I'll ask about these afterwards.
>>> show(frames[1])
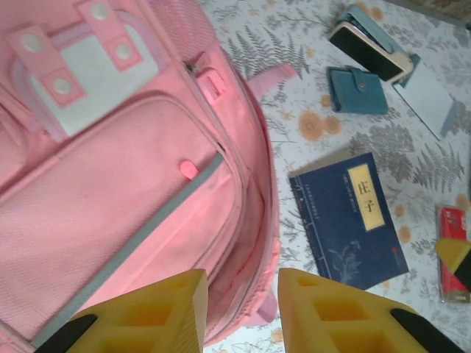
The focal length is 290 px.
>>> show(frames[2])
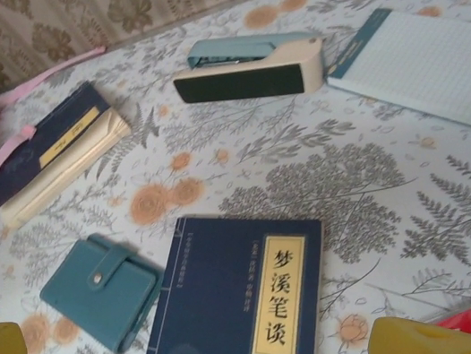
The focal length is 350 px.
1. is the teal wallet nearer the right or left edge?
Left.
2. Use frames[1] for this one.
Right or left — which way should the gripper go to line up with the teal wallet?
Right.
